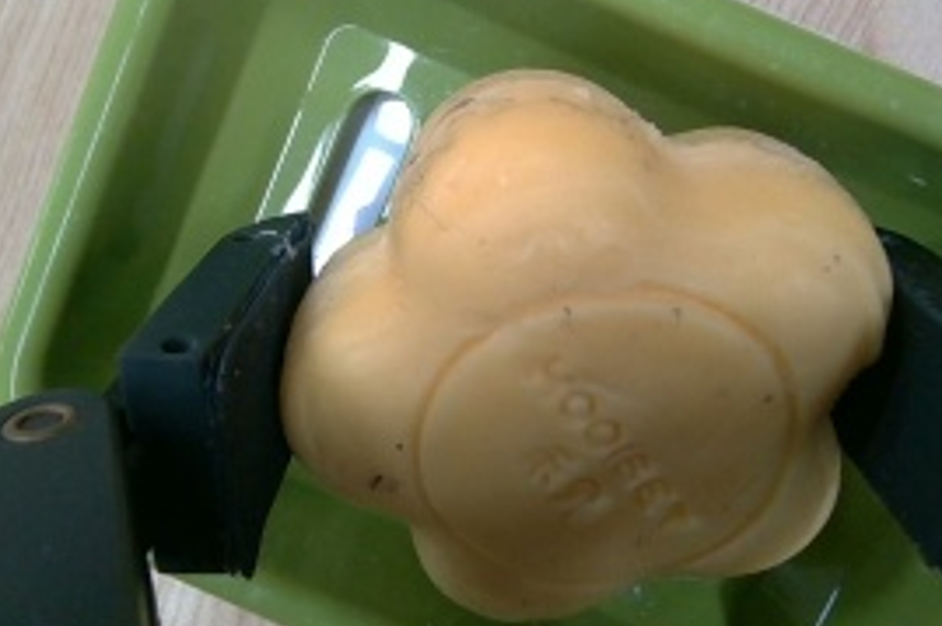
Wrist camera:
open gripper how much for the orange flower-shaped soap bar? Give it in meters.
0.050 m
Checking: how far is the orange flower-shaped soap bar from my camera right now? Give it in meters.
0.060 m
